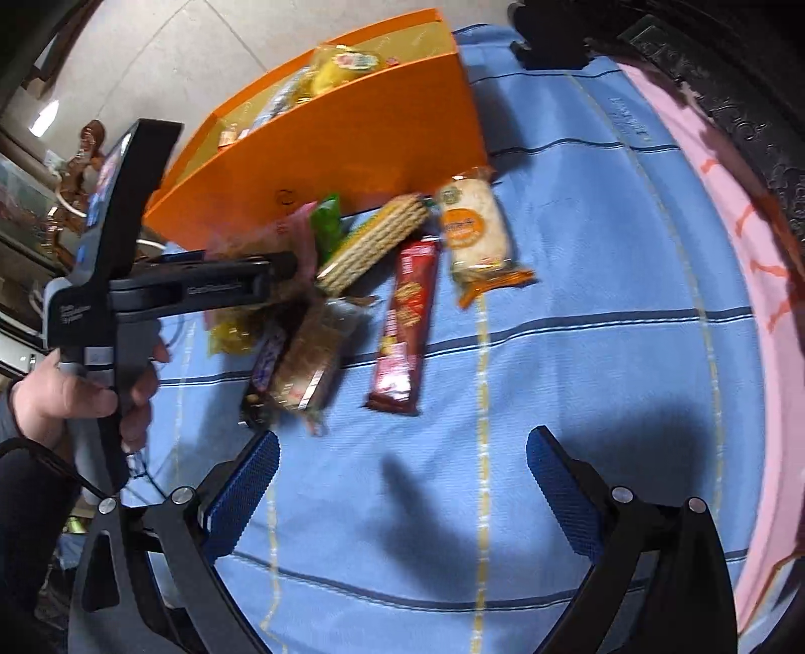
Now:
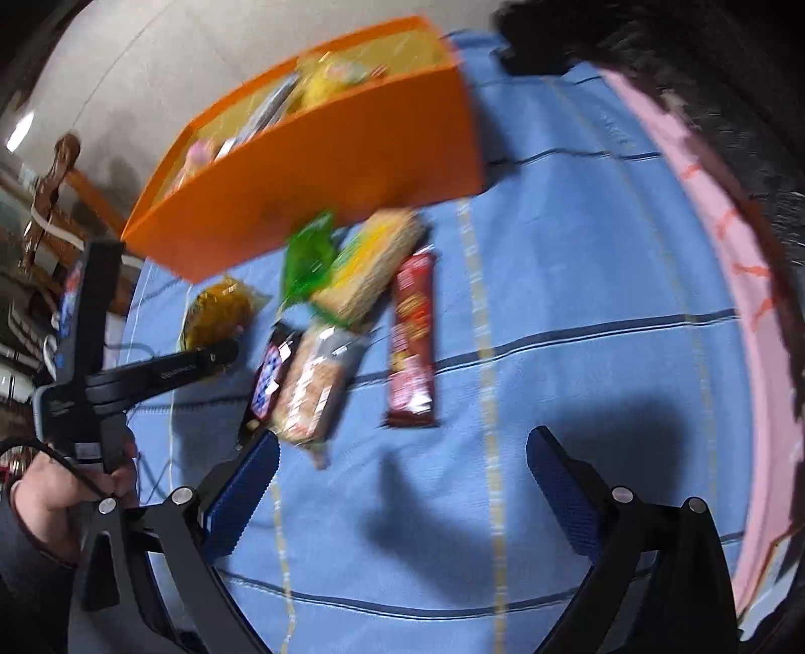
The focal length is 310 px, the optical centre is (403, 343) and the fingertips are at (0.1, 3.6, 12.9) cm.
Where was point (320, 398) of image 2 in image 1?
[317, 372]
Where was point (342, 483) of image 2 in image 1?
[333, 461]
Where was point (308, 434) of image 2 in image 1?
[304, 401]
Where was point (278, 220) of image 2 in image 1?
[289, 202]
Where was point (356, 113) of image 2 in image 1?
[363, 99]
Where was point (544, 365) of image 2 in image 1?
[544, 352]
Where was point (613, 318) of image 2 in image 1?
[622, 308]
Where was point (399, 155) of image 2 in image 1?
[405, 140]
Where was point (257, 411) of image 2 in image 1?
[258, 385]
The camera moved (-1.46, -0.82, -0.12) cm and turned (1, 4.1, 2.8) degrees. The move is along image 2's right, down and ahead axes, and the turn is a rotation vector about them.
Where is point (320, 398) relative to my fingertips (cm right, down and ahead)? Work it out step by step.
Match in image 1: (317, 372)
Lens distortion: small
Corrected for the turn = (317, 372) rotated by (-1, -4.1, -2.8) degrees = (294, 383)
Parallax in x = 294 - 320 = -26 px
Pixels from centre = 294 - 403 = -109 px
Depth = (focal length × move right - pixels from centre × move ahead) / parallax = (310 × (-1.46) - (-109) × (-0.12)) / (-26) = (-452.6 - 13.08) / (-26) = -465.68 / (-26) = 17.9 cm
Right of the camera ≈ -4.9 cm
Down from the camera ≈ 3.3 cm
From the fingertips = (right, down, depth) - fingertips = (-4.9, 3.3, 17.9) - (0.1, 3.6, 12.9) = (-5.0, -0.3, 5.0) cm
Between the fingers? no
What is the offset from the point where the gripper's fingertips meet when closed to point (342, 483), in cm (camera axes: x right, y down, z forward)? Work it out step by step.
Match in image 1: (333, 461)
Lens distortion: small
Corrected for the turn = (333, 461) rotated by (-1, -4.1, -2.8) degrees = (315, 473)
Parallax in x = 315 - 342 = -27 px
Pixels from centre = 315 - 403 = -88 px
Depth = (focal length × move right - pixels from centre × move ahead) / parallax = (310 × (-1.46) - (-88) × (-0.12)) / (-27) = (-452.6 - 10.56) / (-27) = -463.16 / (-27) = 17.2 cm
Right of the camera ≈ -3.7 cm
Down from the camera ≈ 8.5 cm
From the fingertips = (right, down, depth) - fingertips = (-3.7, 8.5, 17.2) - (0.1, 3.6, 12.9) = (-3.8, 4.9, 4.3) cm
Between the fingers? no
